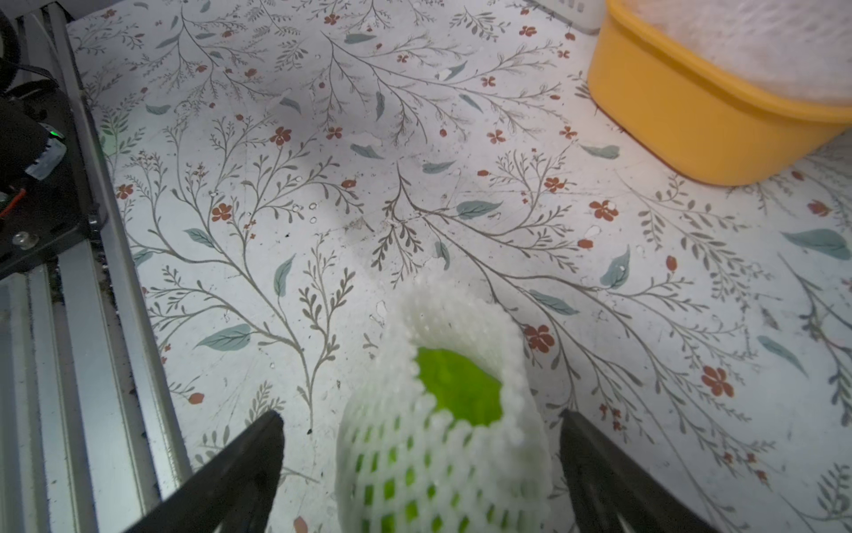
How much does the wrist need to advance for the fingertips to be even with the metal rail located at [91, 299] (cm)? Leave out the unit.
10.4
Is the metal rail located at [91, 299] found on the right side of the jaws from the camera's view? Answer yes or no.
no
